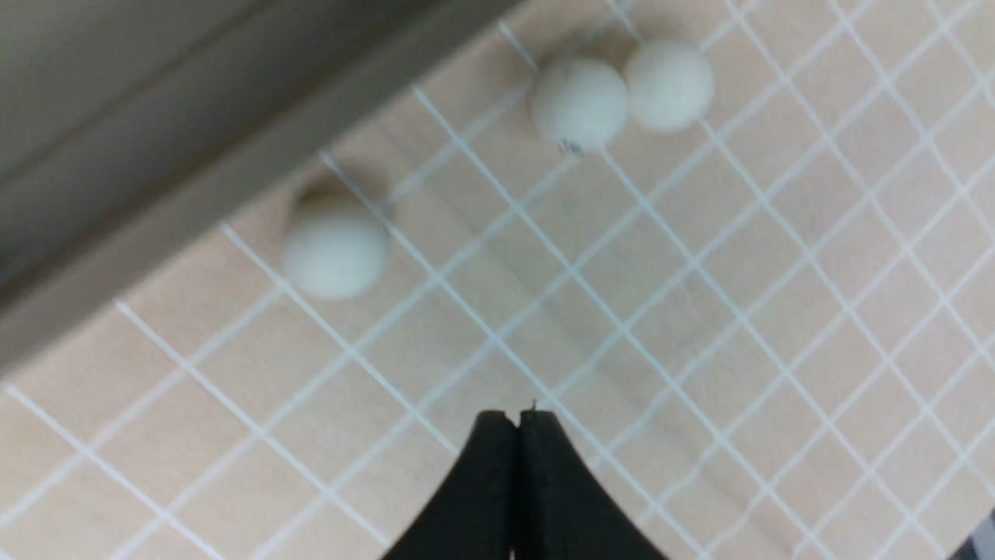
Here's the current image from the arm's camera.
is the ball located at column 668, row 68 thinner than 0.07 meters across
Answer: Yep
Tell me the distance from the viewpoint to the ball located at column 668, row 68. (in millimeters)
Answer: Its depth is about 278 millimeters.
